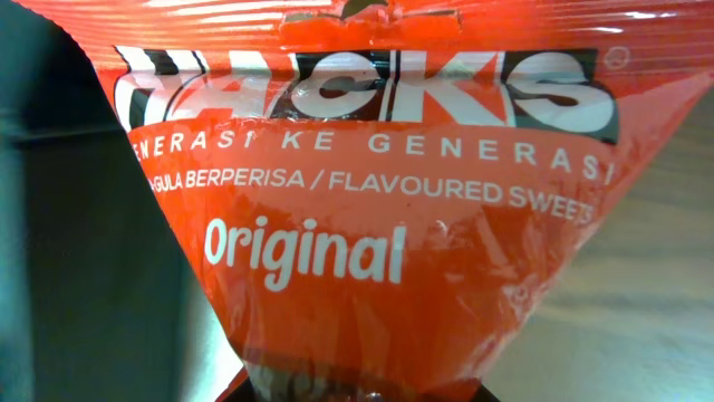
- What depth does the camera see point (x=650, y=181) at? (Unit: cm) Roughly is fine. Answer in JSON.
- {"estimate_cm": 14}
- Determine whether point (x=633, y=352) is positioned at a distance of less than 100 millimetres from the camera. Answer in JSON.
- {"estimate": false}
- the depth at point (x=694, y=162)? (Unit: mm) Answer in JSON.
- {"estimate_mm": 142}
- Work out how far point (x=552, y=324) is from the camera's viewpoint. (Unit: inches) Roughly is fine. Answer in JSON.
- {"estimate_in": 7}
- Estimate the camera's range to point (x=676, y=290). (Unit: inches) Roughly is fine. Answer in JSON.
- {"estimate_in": 6}
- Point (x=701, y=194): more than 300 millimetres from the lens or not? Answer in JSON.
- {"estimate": false}
